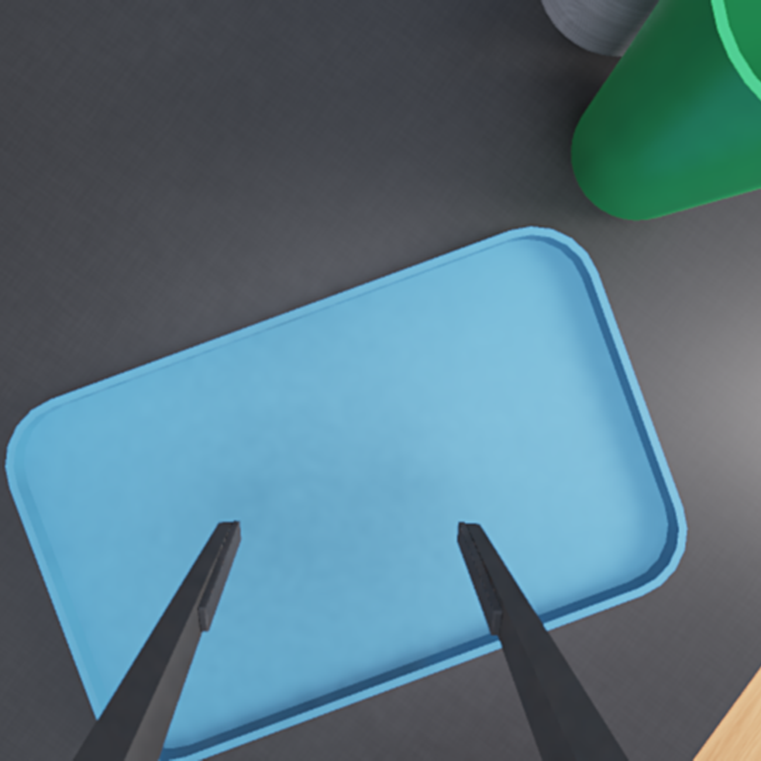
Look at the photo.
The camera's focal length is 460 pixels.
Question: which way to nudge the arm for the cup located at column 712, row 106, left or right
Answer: Confirmed: right.

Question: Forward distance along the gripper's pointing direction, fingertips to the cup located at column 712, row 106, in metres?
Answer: 0.019m more.

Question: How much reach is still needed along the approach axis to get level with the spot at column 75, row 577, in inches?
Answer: Approximately 1.5in.

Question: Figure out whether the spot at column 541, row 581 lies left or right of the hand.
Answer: Easy: right.

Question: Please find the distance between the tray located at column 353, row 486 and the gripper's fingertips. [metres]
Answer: Distance is 0.058m.

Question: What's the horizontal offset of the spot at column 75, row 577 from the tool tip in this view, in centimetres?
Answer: For the spot at column 75, row 577: 12.6cm left.

